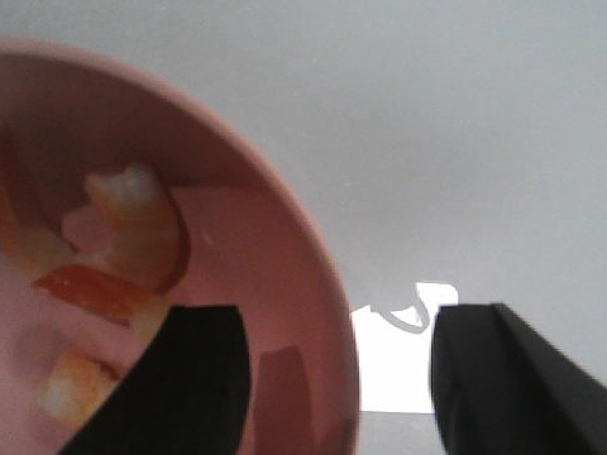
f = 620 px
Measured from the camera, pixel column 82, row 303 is 17 cm away.
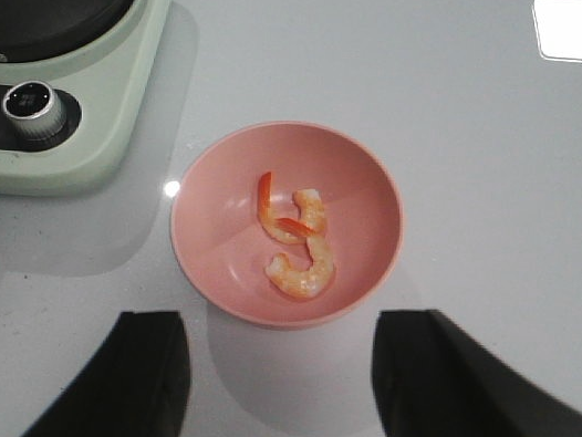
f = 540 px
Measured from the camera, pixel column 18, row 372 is 33 cm away.
